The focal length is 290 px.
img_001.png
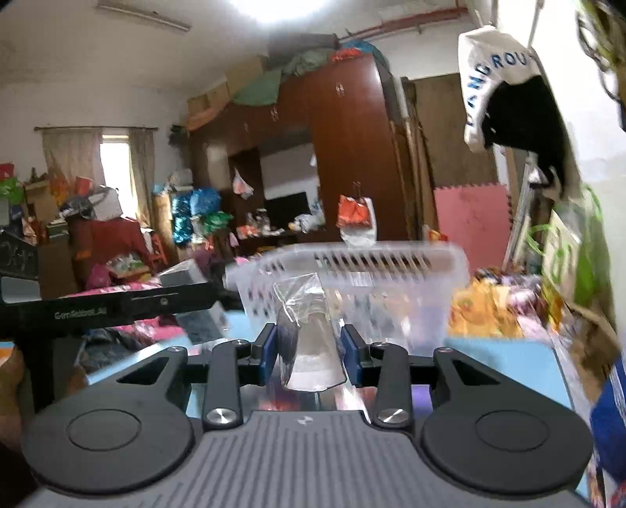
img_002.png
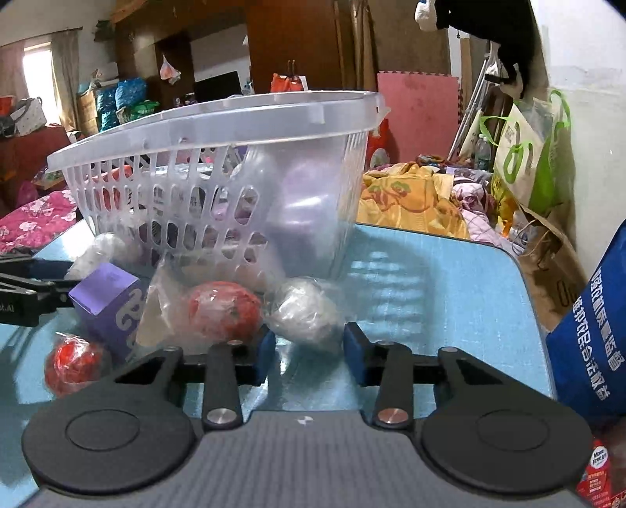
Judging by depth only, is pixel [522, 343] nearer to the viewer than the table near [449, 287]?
Yes.

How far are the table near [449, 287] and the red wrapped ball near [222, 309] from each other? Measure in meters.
0.16 m.

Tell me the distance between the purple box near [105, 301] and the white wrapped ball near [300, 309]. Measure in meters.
0.11 m.

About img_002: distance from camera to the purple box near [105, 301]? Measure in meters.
0.13 m.

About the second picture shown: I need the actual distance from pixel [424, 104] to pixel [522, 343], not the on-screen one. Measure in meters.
2.58 m.

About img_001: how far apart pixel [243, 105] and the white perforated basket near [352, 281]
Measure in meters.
3.32 m.

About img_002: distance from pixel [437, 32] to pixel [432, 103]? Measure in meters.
0.71 m.

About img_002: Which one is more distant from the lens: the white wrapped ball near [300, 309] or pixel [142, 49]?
Pixel [142, 49].

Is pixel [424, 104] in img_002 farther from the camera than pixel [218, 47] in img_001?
No.

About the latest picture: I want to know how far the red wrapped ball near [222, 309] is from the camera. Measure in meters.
0.13 m.

